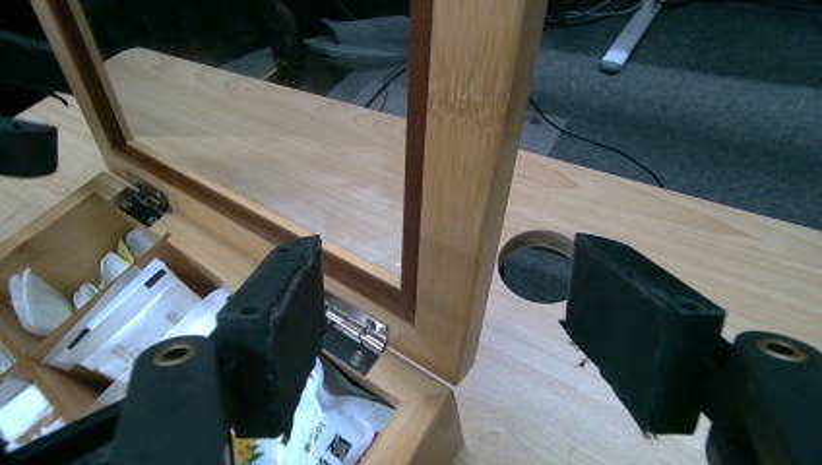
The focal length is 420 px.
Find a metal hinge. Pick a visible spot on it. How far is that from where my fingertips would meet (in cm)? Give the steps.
Where the fingertips would meet: at (443, 264), depth: about 11.2 cm
Metal hinge: at (355, 341), depth: about 15.0 cm
Forward = object depth - fingertip depth = 15.0 - 11.2 = 3.8 cm
Right of the fingertips: about -2.8 cm
Down from the fingertips: about 3.0 cm
Straight-line distance = sqrt(forward^2 + right^2 + down^2) = sqrt(3.8^2 + (-2.8)^2 + 3.0^2) = 5.6 cm
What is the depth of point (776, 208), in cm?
99.2
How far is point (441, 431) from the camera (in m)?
0.14
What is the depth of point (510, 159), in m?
0.10
